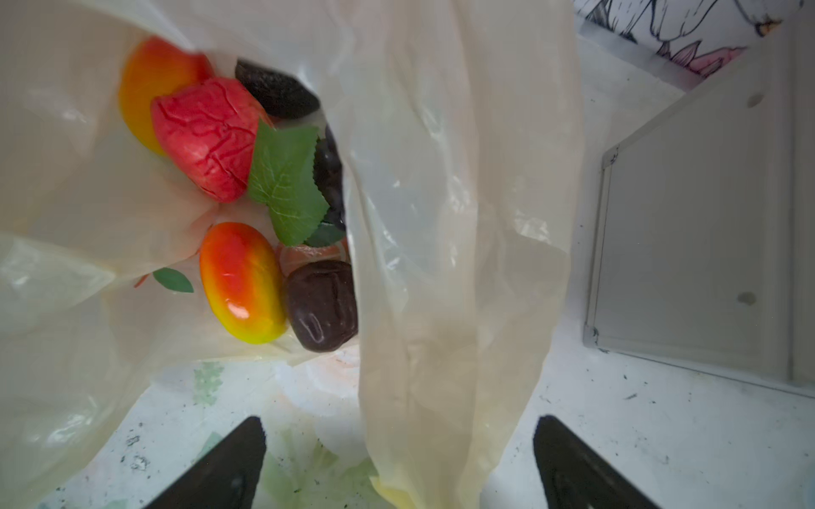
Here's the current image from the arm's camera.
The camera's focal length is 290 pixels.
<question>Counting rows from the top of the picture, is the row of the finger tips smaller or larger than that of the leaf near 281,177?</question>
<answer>Larger.</answer>
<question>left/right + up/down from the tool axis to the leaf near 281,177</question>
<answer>2.8 inches to the left, then 2.2 inches up.</answer>
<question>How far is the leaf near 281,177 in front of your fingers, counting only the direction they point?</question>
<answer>4.8 inches.</answer>
